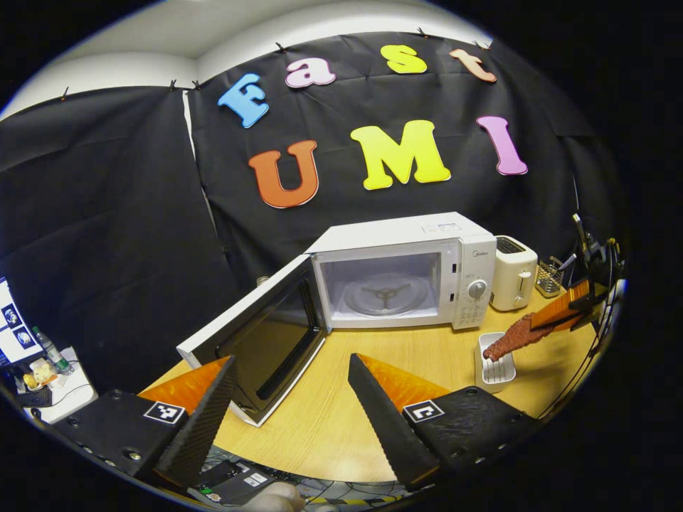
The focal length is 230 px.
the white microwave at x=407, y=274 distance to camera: 0.70 metres
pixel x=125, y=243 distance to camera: 0.58 metres
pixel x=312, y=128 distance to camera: 0.78 metres
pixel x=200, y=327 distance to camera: 0.86 metres
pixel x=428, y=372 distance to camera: 0.37 metres
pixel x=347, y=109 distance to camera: 0.73 metres
